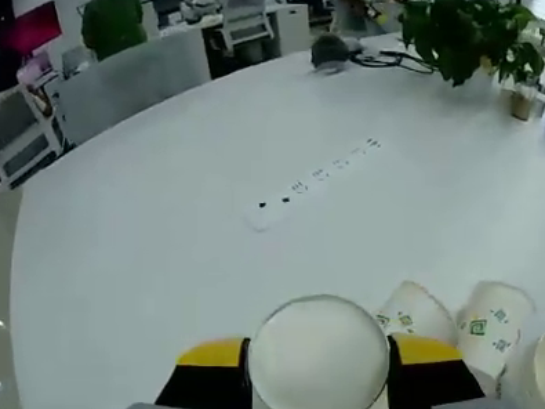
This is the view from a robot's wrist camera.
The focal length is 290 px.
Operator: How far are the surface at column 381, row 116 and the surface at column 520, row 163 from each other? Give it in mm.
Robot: Around 300 mm
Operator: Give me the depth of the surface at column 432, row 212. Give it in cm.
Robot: Around 35.2 cm
